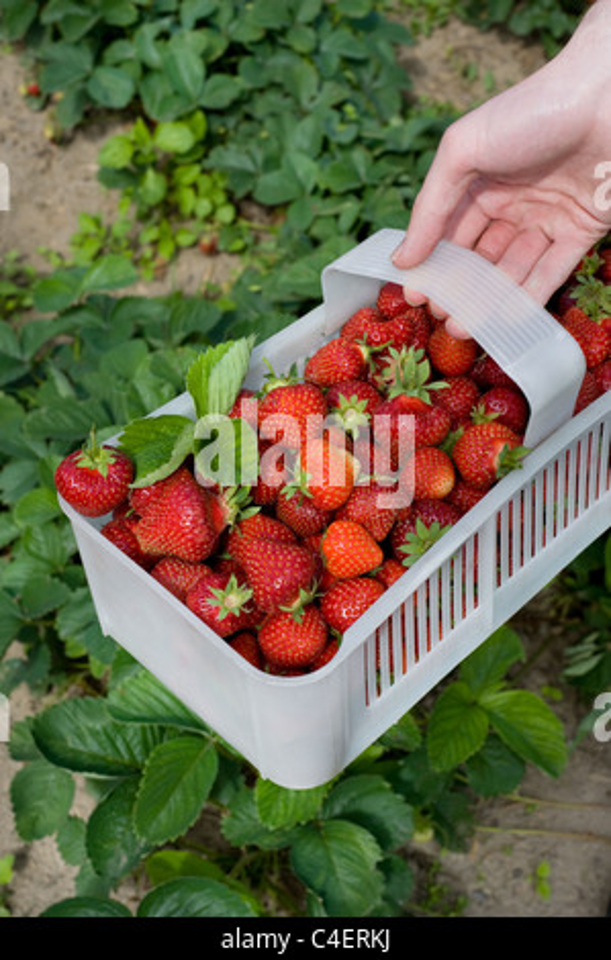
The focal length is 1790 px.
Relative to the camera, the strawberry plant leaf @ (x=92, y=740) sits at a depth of 856 mm.
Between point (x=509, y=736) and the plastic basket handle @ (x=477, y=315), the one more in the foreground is the plastic basket handle @ (x=477, y=315).
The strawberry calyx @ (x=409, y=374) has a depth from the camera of 770 mm.
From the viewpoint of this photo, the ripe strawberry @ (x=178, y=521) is 717 mm away.
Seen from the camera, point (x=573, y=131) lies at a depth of 822 mm.
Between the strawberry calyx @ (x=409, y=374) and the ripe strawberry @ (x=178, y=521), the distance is 126 mm.
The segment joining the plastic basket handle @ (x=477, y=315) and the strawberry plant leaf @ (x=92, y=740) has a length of 283 mm.
